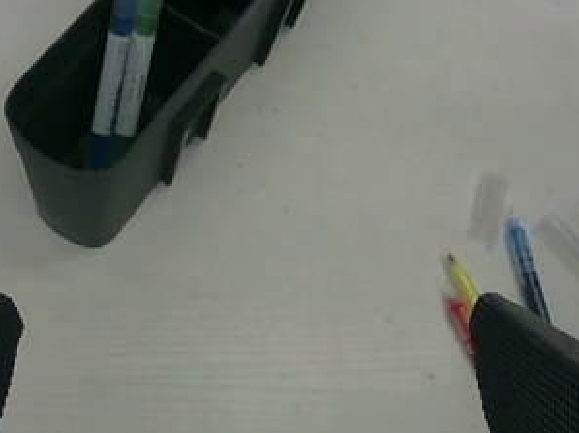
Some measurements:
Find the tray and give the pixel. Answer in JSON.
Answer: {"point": [111, 186]}
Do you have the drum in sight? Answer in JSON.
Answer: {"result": false}
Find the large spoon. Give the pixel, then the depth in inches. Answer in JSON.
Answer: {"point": null, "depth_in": null}
